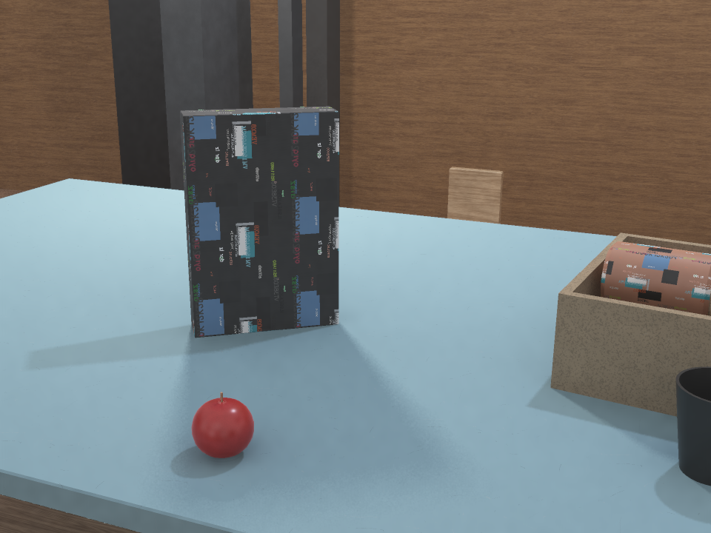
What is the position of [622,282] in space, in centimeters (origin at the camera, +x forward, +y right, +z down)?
(105.8, 32.4, 1.9)

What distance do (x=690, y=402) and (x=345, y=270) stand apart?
0.732 m

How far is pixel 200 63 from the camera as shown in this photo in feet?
7.257

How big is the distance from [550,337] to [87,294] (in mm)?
698

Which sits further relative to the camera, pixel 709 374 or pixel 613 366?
pixel 613 366

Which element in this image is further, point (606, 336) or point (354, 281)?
point (354, 281)

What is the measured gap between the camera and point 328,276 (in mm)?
1205

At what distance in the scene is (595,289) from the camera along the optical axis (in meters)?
1.115

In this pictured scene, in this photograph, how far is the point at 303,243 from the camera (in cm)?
118.0

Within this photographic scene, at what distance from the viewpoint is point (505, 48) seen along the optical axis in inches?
150.70

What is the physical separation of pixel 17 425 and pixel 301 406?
0.308 m

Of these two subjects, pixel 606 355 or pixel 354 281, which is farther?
pixel 354 281

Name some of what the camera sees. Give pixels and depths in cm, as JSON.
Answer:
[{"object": "box", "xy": [261, 218], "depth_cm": 115.4}]

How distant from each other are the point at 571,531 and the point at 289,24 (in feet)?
5.743

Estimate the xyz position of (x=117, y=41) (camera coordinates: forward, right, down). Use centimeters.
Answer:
(297.2, -81.1, -76.8)

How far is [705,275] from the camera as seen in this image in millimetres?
1017

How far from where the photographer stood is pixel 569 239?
1.652 metres

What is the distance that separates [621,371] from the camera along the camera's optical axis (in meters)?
0.993
